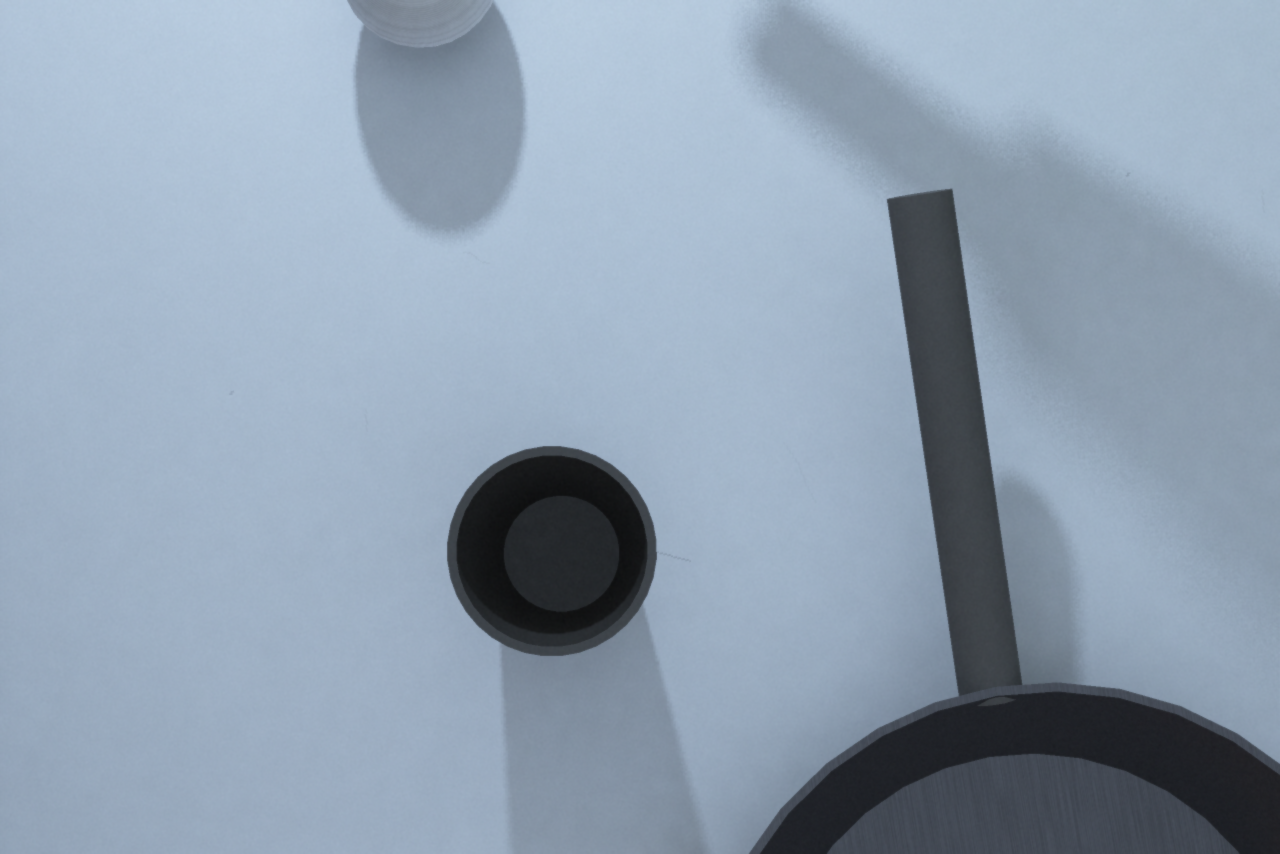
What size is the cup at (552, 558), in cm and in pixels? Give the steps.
Physical size ≈ 6.7 cm
Edges: (552, 446), (552, 655)
Size in the image = 655 − 446 = 209 px
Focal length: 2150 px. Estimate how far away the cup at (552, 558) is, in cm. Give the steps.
Distance = focal length × physical size ÷ size in the image = 2150 × 6.7 ÷ 209 = 68.9 cm
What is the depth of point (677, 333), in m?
0.772
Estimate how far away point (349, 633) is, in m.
0.765
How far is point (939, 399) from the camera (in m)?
0.708
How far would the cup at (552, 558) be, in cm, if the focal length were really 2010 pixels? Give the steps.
Distance = focal length × physical size ÷ size in the image = 2010 × 6.7 ÷ 209 = 64.4 cm
